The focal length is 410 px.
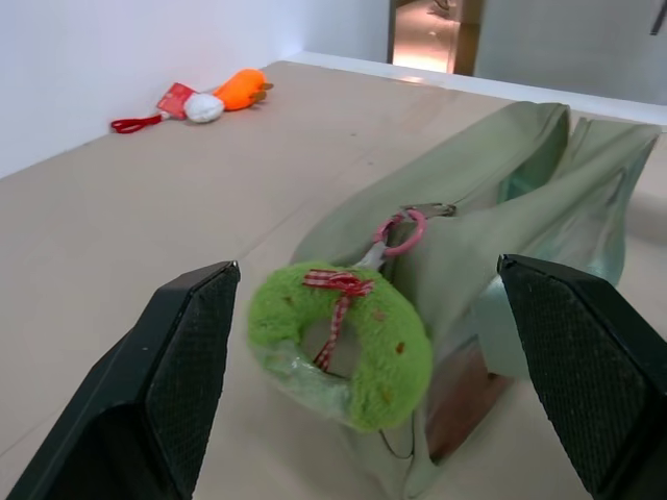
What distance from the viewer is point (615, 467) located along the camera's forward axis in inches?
2.48

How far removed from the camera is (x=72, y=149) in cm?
59.2

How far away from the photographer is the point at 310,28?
927 millimetres

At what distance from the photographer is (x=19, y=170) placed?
21.49 inches

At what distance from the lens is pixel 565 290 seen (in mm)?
76

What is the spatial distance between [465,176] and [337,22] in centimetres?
92.9

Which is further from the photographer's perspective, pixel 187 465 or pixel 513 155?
pixel 513 155

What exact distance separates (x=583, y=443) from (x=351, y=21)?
1.17 m

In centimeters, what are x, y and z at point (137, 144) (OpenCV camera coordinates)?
(-29.2, -15.1, 59.5)

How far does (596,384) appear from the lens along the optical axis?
0.07m

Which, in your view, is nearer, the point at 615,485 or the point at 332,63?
the point at 615,485

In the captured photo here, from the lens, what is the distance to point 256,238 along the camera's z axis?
40.9 centimetres

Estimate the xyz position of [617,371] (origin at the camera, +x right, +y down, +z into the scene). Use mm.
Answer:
(43, 19, 62)

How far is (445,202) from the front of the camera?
0.21 metres

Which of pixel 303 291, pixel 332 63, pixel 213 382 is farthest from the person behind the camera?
pixel 332 63

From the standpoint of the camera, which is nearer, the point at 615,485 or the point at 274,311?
the point at 615,485

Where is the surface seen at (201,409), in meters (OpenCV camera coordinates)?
(-0.025, 0.030, 0.075)

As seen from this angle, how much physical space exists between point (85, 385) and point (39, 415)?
11.17 inches

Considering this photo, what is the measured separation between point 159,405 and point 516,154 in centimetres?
24.4

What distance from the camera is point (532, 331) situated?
3.49 inches

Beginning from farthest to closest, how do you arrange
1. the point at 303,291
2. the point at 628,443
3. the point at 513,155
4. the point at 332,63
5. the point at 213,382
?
the point at 332,63, the point at 513,155, the point at 303,291, the point at 213,382, the point at 628,443

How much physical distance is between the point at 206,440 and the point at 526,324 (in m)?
0.07

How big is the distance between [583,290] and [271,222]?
37.3cm
